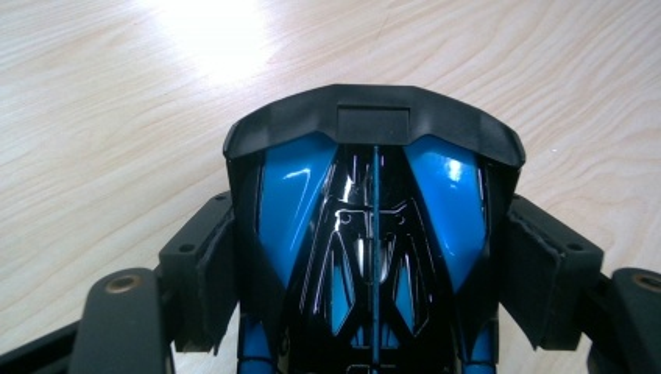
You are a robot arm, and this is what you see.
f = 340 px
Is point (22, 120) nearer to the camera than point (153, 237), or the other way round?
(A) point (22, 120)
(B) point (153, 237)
(B)
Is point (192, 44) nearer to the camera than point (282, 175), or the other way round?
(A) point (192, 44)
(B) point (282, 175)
(B)
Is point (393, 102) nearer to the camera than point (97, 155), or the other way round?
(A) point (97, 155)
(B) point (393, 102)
(B)
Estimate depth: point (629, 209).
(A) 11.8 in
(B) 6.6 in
(B)
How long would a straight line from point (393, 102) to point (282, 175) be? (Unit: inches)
1.2 in.
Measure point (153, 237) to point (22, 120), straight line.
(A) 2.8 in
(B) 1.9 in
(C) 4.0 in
(C)
